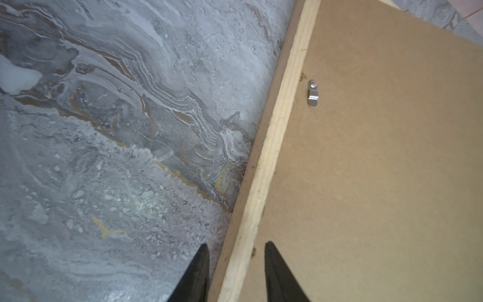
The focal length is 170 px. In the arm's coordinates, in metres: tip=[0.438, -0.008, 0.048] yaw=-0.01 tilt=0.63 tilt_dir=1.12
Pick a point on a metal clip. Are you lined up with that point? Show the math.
Metal clip: at (312, 85)
Spot straight below the gripper: (220, 232)
Gap right in the picture: about 0.081 m
Gap up in the picture: about 0.114 m
Picture right, in the arm's axes = (cos(yaw), sin(yaw)) = (cos(-0.01), sin(-0.01)) = (1.000, -0.010)
Picture up, in the arm's axes = (-sin(yaw), cos(yaw)) = (0.010, 1.000)
Move = gap right * picture right + gap up * picture up = 0.081 * (1.000, -0.010) + 0.114 * (0.010, 1.000) = (0.082, 0.113) m
Goal = tip + move = (0.438, -0.008) + (0.082, 0.113) = (0.520, 0.105) m
Length of the move = sqrt(0.082^2 + 0.113^2) = 0.140 m
Lined up (within 0.02 m)? 0.140 >= 0.02, so no
